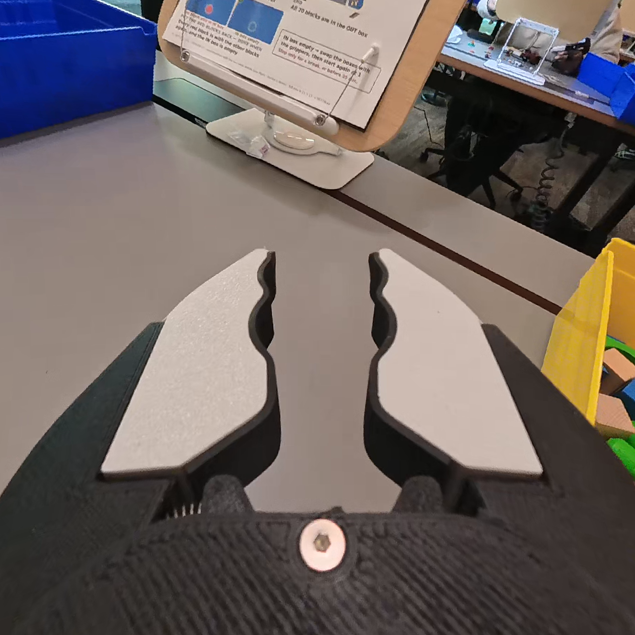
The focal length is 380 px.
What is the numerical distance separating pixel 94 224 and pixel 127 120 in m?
0.239

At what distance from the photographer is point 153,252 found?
0.354 m

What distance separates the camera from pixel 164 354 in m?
0.086

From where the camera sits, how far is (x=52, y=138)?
1.439ft

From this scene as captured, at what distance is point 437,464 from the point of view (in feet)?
0.221

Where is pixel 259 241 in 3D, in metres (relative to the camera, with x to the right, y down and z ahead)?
(-0.062, -0.083, 0.398)

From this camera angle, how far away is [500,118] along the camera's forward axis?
56.03 inches

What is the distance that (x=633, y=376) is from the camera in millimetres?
335

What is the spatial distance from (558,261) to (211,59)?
50.7 centimetres

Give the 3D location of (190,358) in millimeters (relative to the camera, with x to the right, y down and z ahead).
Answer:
(-28, 8, 85)

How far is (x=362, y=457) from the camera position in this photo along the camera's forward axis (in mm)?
273

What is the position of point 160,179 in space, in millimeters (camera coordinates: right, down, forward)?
(-182, -162, 432)

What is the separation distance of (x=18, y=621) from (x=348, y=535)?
0.134ft

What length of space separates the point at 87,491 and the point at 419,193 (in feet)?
1.840

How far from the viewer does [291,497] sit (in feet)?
0.813

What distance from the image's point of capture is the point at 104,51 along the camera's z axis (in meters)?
0.449
